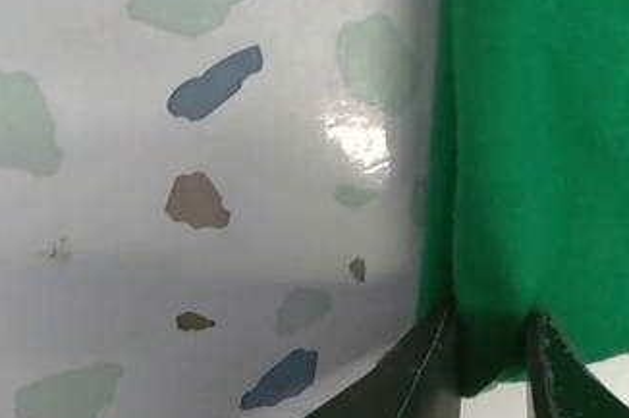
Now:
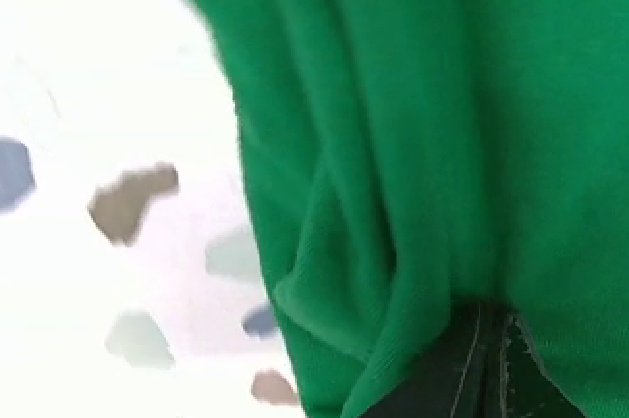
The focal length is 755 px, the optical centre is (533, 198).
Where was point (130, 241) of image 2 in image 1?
out of view
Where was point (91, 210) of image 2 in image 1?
out of view
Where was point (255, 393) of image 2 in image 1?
[172, 210]
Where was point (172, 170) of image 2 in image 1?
out of view
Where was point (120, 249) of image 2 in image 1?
out of view
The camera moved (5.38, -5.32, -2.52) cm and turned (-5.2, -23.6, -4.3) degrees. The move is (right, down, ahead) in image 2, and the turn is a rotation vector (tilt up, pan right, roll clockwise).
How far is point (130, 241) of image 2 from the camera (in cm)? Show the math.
In image 1: out of view, so can't triangulate
Estimated depth ≈ 13.8 cm
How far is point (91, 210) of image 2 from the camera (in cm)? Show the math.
In image 1: out of view, so can't triangulate
Estimated depth ≈ 13.4 cm
